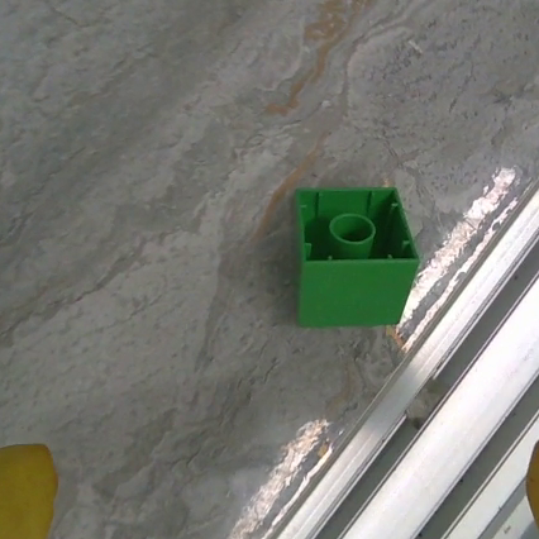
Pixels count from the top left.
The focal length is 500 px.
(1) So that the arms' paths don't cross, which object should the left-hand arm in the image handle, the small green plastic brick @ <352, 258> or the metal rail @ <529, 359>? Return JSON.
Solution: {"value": "the small green plastic brick"}
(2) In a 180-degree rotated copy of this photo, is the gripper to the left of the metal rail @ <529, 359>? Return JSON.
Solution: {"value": "no"}
